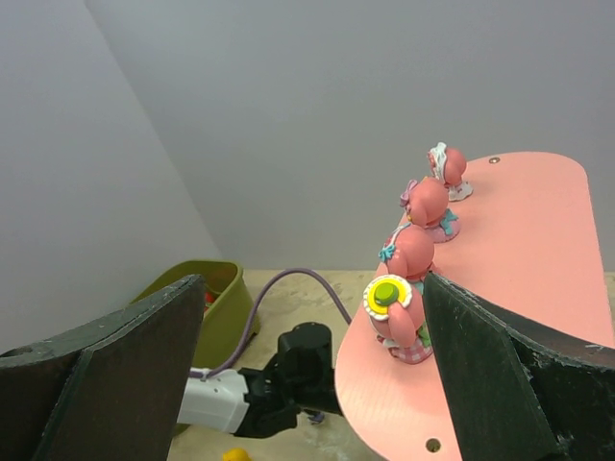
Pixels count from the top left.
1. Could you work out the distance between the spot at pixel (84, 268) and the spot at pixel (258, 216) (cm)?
43.2 centimetres
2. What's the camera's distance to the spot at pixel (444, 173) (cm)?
39.2 centimetres
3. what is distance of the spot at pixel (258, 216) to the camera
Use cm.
103.7 centimetres
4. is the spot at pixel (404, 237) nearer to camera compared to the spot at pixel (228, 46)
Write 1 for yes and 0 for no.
1
